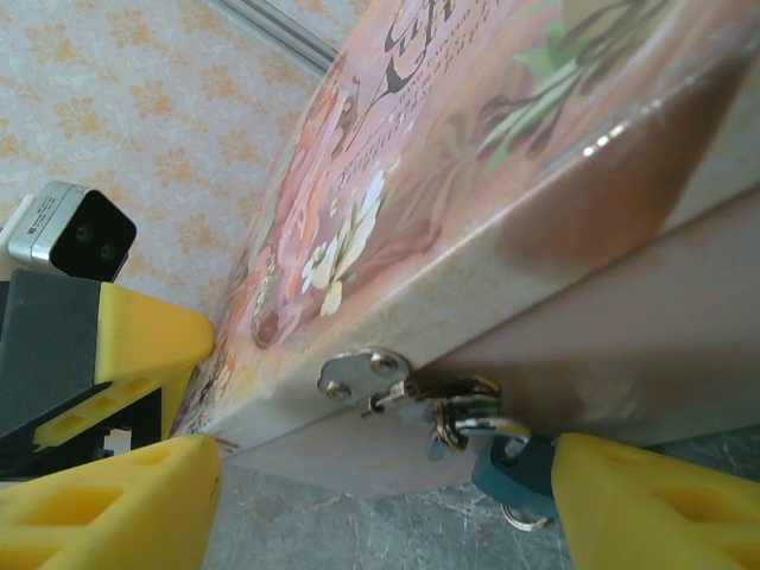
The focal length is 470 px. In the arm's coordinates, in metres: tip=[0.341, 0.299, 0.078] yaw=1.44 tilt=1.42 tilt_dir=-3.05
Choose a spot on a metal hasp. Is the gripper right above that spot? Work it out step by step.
Metal hasp: pixel (362, 374)
Going straight down, the gripper lands at: (503, 496)
Error right in the picture ≈ 0.013 m (measured in the arm's xy plane; from this camera angle, the point appears left of the landing spot)
Error up in the picture ≈ 0.005 m
Picture right, in the arm's axes = (cos(yaw), sin(yaw)) = (cos(1.44), sin(1.44)) = (0.130, 0.991)
Picture up, in the arm's axes = (-sin(yaw), cos(yaw)) = (-0.991, 0.130)
Move = error right × picture right + error up × picture up = 0.013 × (0.130, 0.991) + 0.005 × (-0.991, 0.130) = (-0.003, 0.014) m
New position = tip + move = (0.341, 0.299) + (-0.003, 0.014) = (0.338, 0.313) m
Distance to move = √((-0.003)² + 0.014²) = 0.014 m
Lined up (within 0.02 m)? 0.014 < 0.02, so yes
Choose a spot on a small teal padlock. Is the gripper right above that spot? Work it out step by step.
Small teal padlock: pixel (514, 466)
Going straight down, the gripper lands at: (503, 496)
Error right in the picture ≈ 0.006 m
Error up in the picture ≈ 0.004 m
Picture right, in the arm's axes = (cos(yaw), sin(yaw)) = (cos(1.44), sin(1.44)) = (0.130, 0.991)
Picture up, in the arm's axes = (-sin(yaw), cos(yaw)) = (-0.991, 0.130)
Move = error right × picture right + error up × picture up = 0.006 × (0.130, 0.991) + 0.004 × (-0.991, 0.130) = (-0.003, 0.006) m
New position = tip + move = (0.341, 0.299) + (-0.003, 0.006) = (0.338, 0.305) m
Distance to move = √((-0.003)² + 0.006²) = 0.007 m
Lined up (within 0.02 m)? 0.007 < 0.02, so yes
